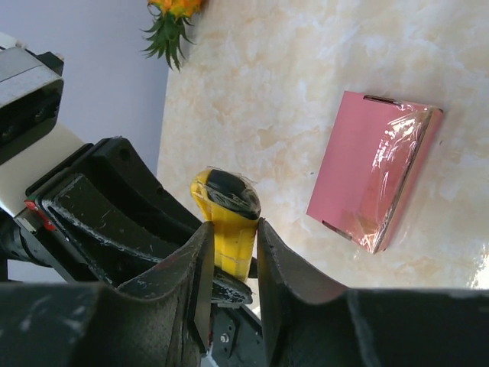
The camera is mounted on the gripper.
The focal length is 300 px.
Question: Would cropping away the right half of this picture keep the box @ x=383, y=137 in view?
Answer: No.

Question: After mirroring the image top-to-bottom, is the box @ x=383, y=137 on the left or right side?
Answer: Right.

